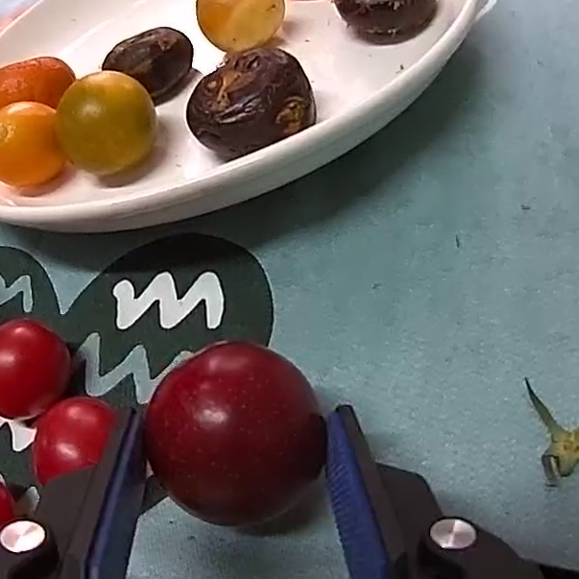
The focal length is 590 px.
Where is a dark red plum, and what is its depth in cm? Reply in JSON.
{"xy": [234, 446], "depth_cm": 11.0}
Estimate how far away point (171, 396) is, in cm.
11.8
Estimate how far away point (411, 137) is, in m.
0.196
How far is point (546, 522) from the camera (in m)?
0.109
